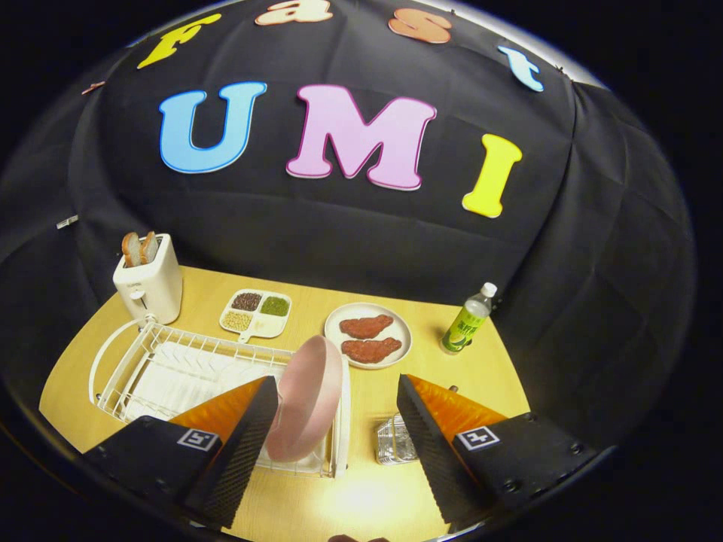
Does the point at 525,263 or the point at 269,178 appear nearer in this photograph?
the point at 269,178

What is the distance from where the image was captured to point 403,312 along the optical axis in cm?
63.2

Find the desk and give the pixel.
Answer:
[306,504]

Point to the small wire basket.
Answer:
[395,441]

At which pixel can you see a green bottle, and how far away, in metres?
[468, 319], 0.464 metres

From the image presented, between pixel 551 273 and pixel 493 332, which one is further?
pixel 551 273

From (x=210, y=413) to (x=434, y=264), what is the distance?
0.778m

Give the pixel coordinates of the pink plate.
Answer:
(309, 398)

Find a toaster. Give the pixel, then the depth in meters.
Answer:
[148,281], 0.358 meters

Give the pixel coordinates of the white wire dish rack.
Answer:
(154,369)

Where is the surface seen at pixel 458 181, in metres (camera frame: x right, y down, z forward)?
(0.283, -0.298, 0.632)

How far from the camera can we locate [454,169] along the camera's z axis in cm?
61.1

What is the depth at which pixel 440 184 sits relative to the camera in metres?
0.635

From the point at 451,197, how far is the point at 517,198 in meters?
0.265

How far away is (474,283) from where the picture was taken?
0.859 meters

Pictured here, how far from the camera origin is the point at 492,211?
0.699m

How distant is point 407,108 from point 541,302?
879 millimetres

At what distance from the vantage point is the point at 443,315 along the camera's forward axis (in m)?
0.645

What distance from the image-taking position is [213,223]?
2.032 feet

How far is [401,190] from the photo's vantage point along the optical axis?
63.6 cm

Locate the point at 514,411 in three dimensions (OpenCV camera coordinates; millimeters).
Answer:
(349, 345, 375)

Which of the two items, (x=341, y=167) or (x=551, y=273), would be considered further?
(x=551, y=273)

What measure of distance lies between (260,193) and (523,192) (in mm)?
823
